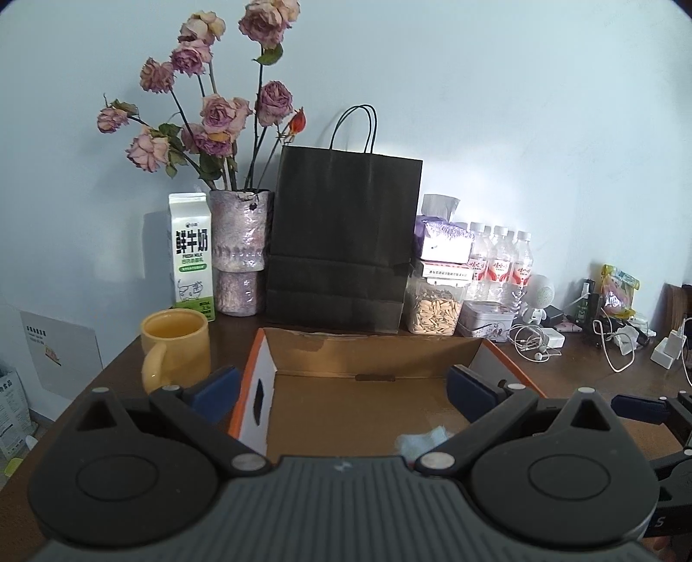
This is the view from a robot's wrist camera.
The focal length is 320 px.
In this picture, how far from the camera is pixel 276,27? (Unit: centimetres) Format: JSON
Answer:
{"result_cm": 29.7}
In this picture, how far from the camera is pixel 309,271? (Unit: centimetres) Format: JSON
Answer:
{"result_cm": 58.5}
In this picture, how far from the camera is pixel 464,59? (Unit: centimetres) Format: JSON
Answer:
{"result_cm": 55.2}
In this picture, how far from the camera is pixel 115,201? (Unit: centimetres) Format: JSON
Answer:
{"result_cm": 63.3}
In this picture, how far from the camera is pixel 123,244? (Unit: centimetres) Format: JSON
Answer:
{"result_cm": 66.5}
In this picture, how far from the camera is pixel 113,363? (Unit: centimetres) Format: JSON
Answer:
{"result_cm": 38.3}
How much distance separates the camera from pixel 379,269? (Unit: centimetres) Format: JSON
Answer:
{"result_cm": 58.3}
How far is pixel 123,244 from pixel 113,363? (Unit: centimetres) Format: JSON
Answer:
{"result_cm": 41.6}
